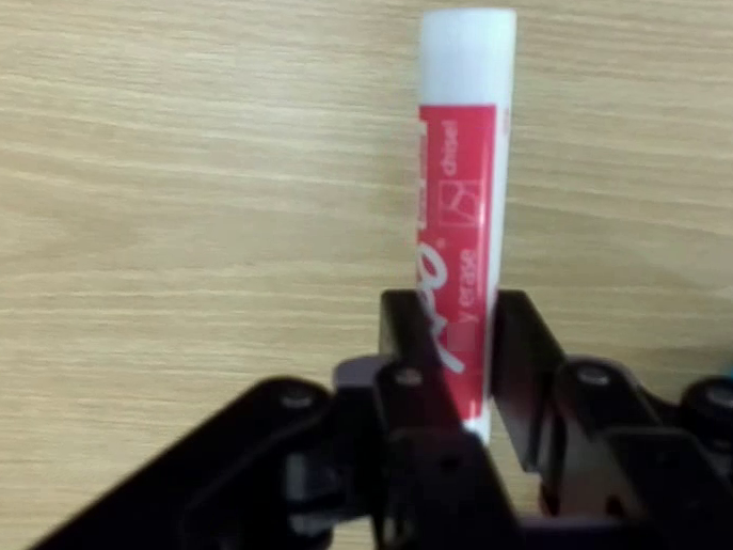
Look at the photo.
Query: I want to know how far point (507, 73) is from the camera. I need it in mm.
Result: About 153mm.
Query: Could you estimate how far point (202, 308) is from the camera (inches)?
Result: About 14.7in.
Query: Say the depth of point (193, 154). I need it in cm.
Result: About 36.8cm.
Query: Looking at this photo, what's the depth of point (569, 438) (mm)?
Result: About 121mm.
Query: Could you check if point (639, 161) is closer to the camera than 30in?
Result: Yep.
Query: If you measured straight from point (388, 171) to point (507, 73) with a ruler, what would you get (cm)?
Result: About 22.3cm.
